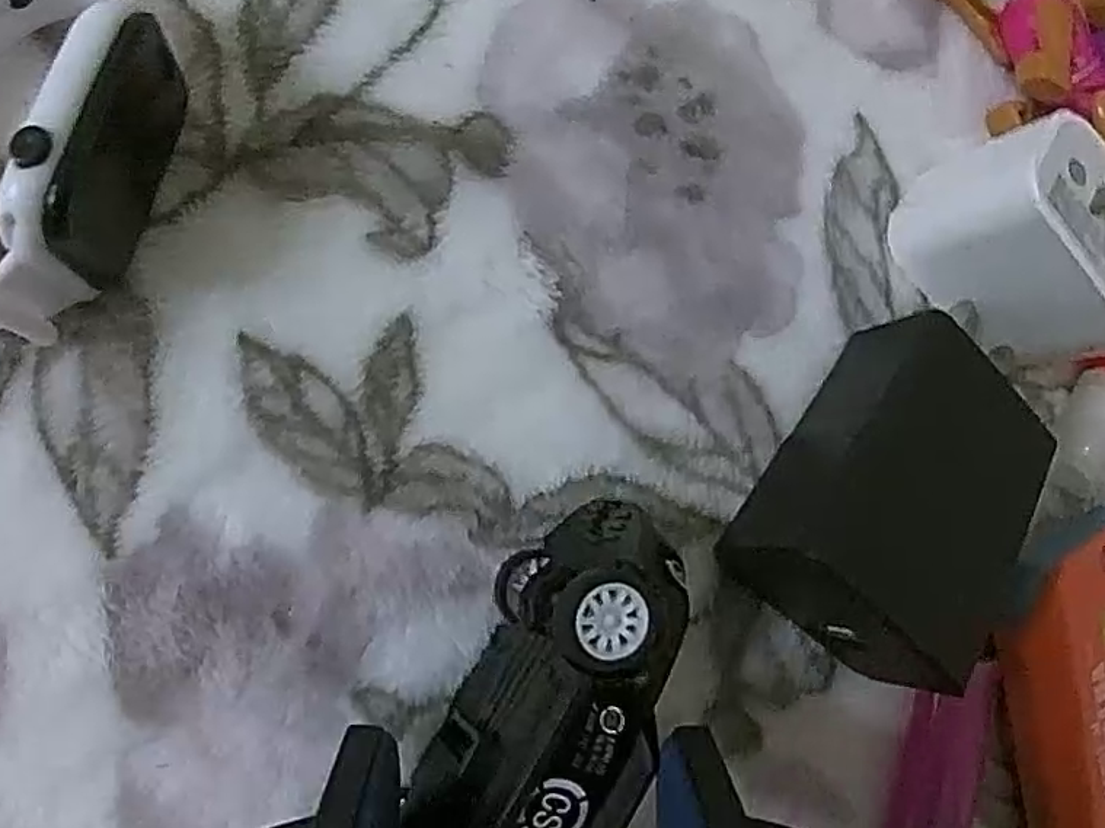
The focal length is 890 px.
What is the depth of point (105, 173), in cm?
10.5
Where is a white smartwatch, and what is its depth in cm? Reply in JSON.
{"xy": [41, 137], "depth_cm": 9.1}
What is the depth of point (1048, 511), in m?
0.168
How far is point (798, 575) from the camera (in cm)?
13.1
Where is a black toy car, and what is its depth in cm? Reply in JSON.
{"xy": [543, 748], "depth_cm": 11.0}
